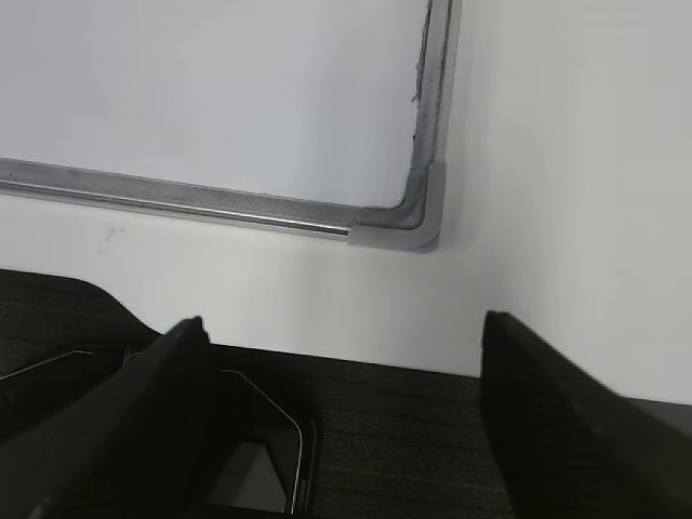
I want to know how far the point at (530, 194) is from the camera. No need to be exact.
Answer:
Looks like 0.29 meters.
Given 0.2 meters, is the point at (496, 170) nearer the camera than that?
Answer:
Nope.
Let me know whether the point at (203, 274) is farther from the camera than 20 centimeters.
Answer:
Yep.
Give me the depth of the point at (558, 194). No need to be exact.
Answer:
The camera is 0.29 meters from the point at (558, 194).
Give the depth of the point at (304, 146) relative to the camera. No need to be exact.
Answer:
Somewhere near 0.28 meters.
